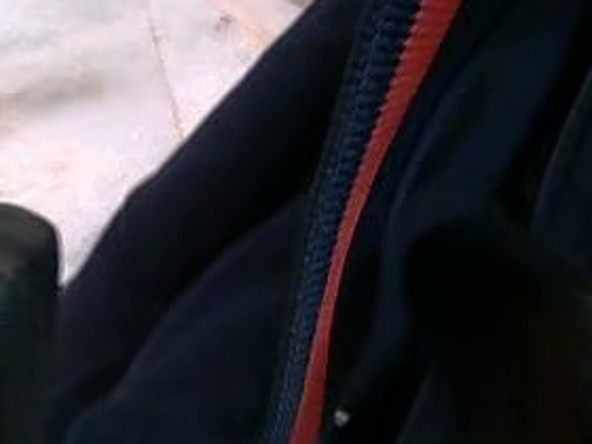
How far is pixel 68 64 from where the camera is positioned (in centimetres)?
102.8

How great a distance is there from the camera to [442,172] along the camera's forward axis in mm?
105

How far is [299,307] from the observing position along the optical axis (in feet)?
0.315

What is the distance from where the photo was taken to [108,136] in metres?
0.999

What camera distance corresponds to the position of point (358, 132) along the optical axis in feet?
0.264

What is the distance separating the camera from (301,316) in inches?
3.80

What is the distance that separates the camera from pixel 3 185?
2.950 ft

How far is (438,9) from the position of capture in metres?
0.074

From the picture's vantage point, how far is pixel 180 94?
1.092 metres

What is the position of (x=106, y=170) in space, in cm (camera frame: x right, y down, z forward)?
(-22.0, -6.0, 97.2)
